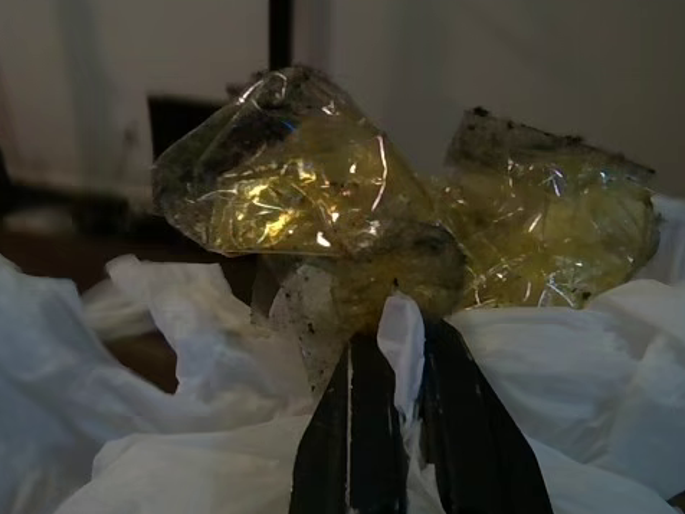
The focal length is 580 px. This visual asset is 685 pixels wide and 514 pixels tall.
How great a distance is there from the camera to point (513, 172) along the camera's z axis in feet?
0.44

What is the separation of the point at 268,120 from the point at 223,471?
0.219 ft

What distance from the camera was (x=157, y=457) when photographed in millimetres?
106

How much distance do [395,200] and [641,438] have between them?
64 mm

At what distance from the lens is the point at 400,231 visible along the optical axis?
0.345 ft

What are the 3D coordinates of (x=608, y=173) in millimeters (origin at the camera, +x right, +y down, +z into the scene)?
(61, -19, 133)

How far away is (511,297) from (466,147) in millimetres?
41

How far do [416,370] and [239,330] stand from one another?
0.172 ft

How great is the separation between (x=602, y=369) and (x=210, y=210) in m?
0.08

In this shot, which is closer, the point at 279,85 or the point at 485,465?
the point at 485,465

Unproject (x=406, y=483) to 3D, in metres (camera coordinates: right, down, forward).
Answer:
(0.008, 0.029, 0.075)

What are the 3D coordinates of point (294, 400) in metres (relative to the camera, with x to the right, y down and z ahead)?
(-0.010, 0.031, 0.127)

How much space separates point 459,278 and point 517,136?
1.94 inches

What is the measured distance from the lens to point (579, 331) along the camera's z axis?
10.9cm

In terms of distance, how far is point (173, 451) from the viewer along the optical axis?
0.11 meters

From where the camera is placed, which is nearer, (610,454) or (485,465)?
(485,465)

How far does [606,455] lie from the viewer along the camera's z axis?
0.11 meters

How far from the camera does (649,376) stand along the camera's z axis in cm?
10.8

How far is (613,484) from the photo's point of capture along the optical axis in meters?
0.10

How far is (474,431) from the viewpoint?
0.251ft

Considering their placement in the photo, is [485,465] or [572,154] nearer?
[485,465]
